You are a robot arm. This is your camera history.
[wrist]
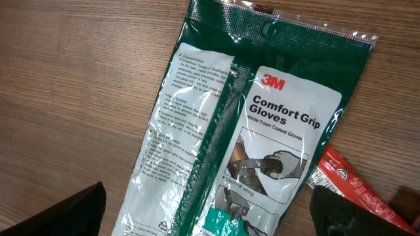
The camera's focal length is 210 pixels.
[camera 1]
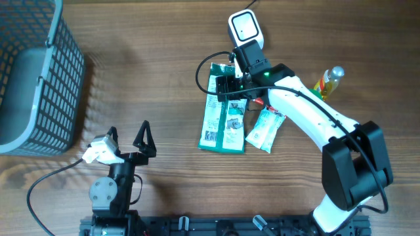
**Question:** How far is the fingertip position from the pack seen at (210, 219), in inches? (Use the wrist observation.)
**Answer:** My estimate: 3.2 in.

